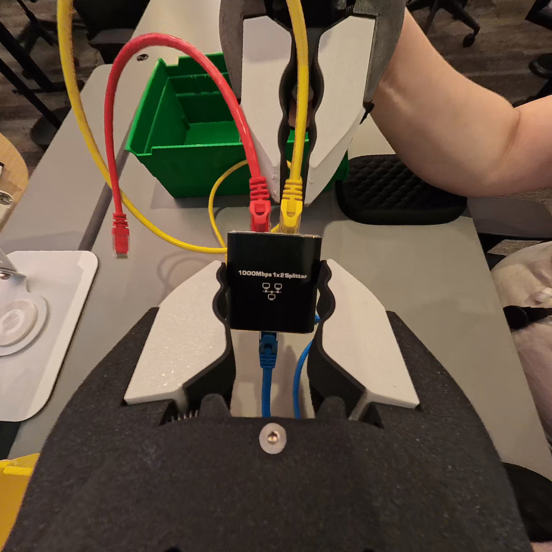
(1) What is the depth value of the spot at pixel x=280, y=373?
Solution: 10.9 inches.
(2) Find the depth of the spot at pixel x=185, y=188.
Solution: 14.6 inches.
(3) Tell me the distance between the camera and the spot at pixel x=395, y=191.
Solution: 13.6 inches.
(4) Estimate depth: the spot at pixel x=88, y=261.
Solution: 13.8 inches.
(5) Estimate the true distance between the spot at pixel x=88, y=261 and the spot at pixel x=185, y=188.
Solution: 7.2 inches.
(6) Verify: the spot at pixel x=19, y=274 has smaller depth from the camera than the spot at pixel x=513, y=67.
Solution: Yes.
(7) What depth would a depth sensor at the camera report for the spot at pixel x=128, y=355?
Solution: 2.8 inches.
